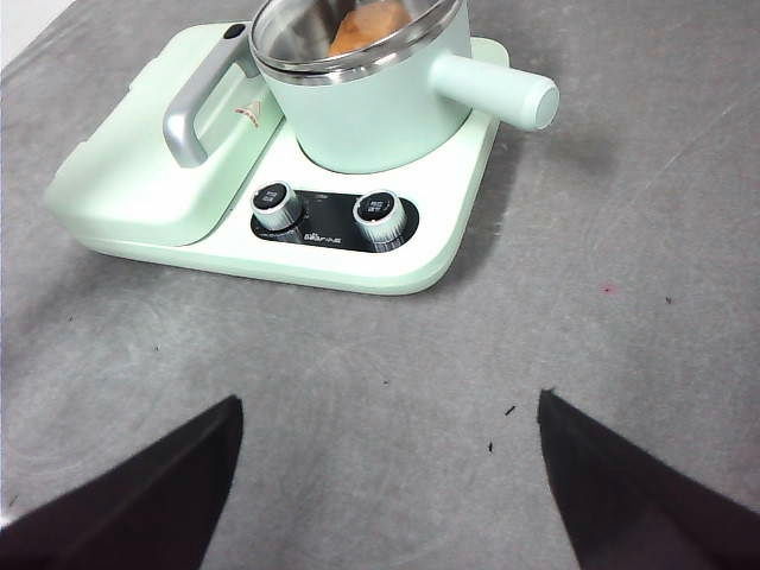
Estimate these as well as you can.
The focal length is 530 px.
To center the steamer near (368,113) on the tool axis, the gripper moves 1.4 centimeters left and 4.9 centimeters up.
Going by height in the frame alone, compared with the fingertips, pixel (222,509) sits lower.
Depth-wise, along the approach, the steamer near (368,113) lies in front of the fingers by 27.1 centimeters.
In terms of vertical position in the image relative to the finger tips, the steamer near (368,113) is further up.
